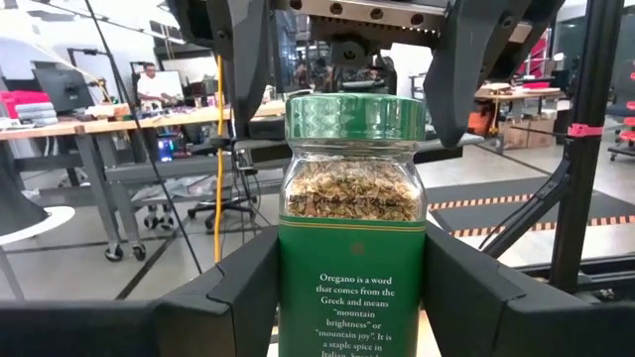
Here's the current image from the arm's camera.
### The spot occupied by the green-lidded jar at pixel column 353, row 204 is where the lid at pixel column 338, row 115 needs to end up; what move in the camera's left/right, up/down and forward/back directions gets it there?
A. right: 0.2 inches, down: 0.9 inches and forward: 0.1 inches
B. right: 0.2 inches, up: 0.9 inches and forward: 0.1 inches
A

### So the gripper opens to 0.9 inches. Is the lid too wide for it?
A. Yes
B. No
B

